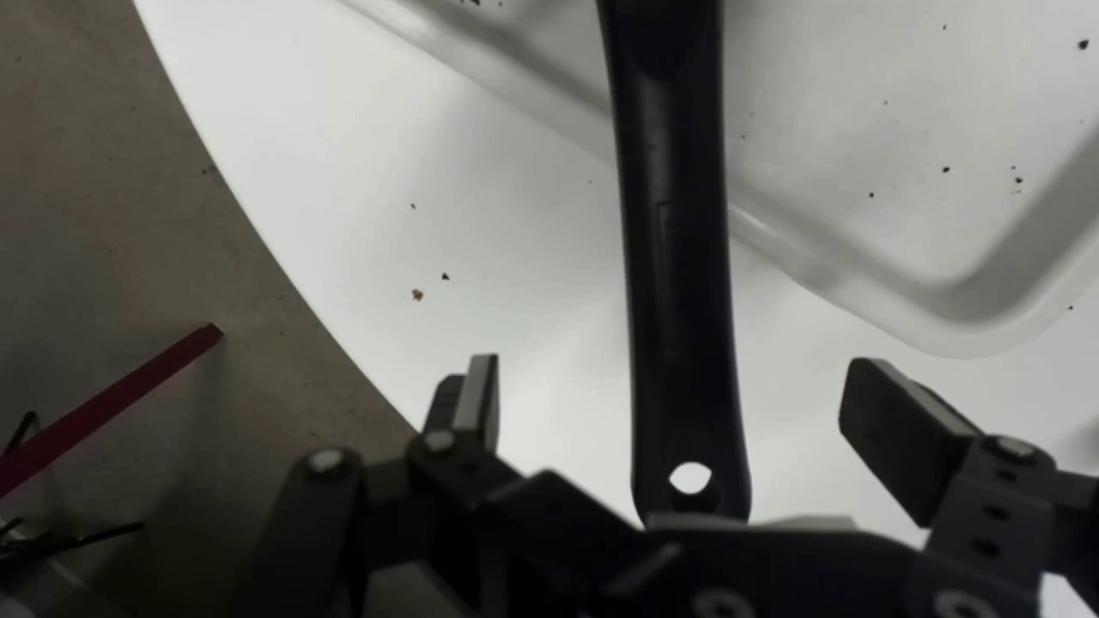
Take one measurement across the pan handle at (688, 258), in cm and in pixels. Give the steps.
Physical size ≈ 2.5 cm
Endpoints: (624, 263), (728, 256)
Apparent size = √((728 − 624)² + (263 − 256)²) = 104 px
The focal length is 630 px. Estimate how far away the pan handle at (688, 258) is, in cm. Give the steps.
Depth = focal length × physical size ÷ apparent size = 630 × 2.5 ÷ 104 = 15.1 cm
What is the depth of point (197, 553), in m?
1.355
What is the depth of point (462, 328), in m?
0.255
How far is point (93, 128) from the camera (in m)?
1.026
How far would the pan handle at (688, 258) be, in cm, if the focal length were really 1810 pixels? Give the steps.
Depth = focal length × physical size ÷ apparent size = 1810 × 2.5 ÷ 104 = 43.5 cm
